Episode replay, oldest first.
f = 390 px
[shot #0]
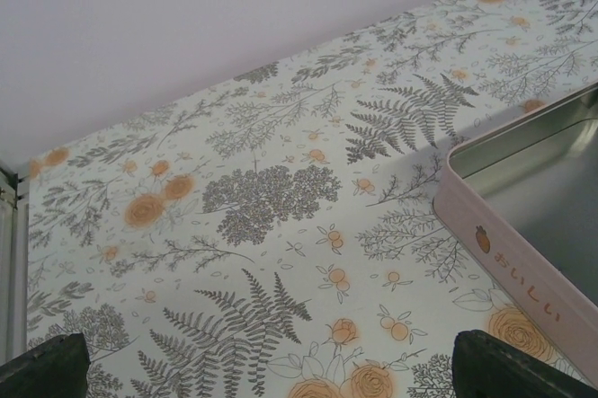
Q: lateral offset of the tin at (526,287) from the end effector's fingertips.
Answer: right by 6.6 inches
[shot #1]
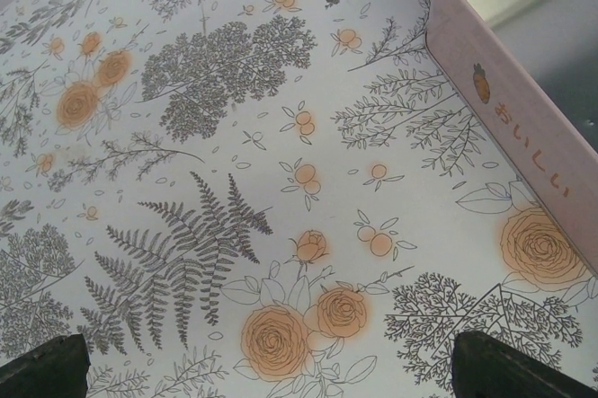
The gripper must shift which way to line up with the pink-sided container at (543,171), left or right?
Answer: right
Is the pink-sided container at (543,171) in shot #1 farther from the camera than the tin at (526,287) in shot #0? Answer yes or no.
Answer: no
